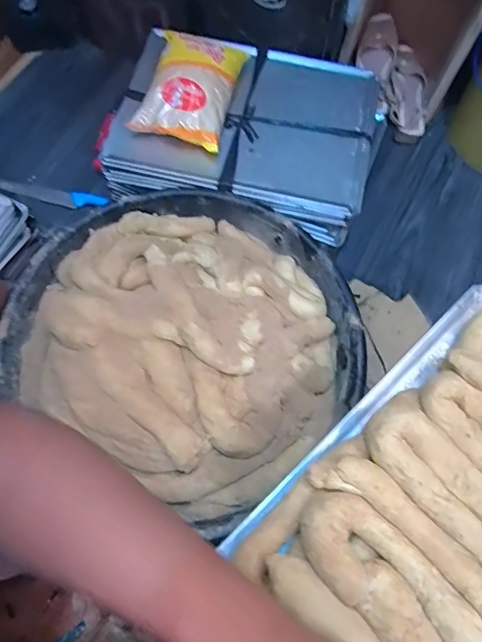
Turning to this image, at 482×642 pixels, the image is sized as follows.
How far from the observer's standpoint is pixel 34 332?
74.2cm

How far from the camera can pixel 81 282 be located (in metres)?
0.71

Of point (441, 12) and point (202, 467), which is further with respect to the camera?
point (441, 12)

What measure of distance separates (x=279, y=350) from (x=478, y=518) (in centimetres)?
33.5

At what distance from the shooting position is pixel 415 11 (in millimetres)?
965

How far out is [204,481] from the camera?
627 mm

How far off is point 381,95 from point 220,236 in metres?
0.51

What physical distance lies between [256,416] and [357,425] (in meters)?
0.20

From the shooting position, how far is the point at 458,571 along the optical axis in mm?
389

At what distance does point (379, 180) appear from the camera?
0.98 metres

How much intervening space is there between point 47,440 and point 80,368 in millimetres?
400

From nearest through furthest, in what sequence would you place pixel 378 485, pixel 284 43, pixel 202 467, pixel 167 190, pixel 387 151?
pixel 378 485, pixel 202 467, pixel 167 190, pixel 284 43, pixel 387 151

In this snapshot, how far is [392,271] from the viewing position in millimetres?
932

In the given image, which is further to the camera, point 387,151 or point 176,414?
point 387,151

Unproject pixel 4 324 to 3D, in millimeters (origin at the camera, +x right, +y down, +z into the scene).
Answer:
(-362, 6, 695)

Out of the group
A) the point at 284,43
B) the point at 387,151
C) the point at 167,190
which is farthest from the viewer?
the point at 387,151

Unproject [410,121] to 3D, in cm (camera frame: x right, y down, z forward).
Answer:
(36.6, -43.1, 97.9)

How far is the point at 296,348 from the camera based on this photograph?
2.285 feet

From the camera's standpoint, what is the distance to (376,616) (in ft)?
1.24

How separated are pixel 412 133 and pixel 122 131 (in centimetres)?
61.4

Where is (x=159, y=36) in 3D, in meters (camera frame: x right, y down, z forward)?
(-0.153, -0.535, 0.854)

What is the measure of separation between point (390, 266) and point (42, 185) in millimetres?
764

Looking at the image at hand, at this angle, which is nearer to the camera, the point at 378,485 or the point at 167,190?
the point at 378,485
